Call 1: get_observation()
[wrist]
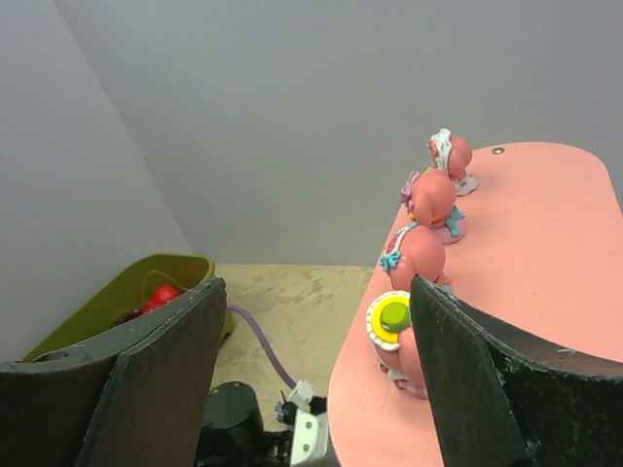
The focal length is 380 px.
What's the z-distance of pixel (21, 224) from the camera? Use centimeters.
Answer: Its depth is about 74.1 cm.
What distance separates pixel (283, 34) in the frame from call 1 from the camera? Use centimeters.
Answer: 66.3 cm.
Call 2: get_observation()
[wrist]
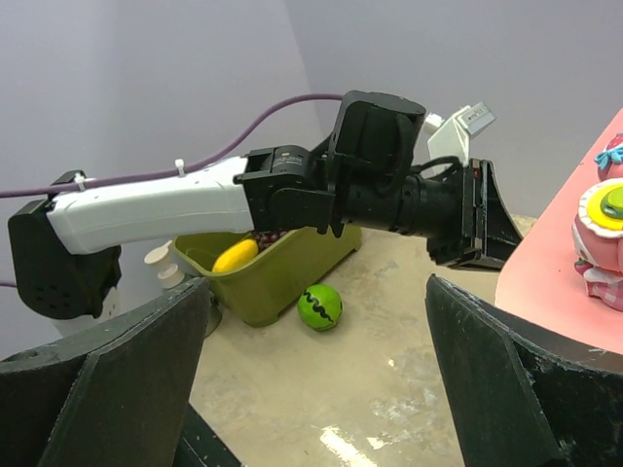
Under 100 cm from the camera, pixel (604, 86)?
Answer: yes
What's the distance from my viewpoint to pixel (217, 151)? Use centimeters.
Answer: Roughly 89.7 cm.
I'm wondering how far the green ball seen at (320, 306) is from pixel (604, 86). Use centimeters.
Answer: It's about 57.2 cm.
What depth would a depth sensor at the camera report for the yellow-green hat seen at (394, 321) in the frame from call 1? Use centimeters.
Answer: The camera is 19.2 cm from the yellow-green hat seen at (394, 321) in the frame from call 1.
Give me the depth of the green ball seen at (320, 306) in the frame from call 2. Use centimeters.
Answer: Close to 67.4 cm.
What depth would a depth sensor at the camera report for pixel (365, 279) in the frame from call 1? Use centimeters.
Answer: I'd estimate 87.3 cm.
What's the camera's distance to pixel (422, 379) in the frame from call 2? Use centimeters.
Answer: Looks like 57.8 cm.
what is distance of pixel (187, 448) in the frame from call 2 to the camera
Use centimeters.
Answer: Close to 60.3 cm.
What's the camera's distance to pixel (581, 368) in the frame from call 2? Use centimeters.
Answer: It's roughly 6.1 cm from the lens.
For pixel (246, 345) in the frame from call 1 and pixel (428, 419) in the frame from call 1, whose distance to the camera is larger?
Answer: Pixel (246, 345) in the frame from call 1 sits farther back.
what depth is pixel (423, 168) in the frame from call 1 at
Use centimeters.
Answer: Approximately 71.6 cm.
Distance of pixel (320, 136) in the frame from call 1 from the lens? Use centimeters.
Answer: Around 75.6 cm.
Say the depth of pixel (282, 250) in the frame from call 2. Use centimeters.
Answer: Its depth is about 70.1 cm.
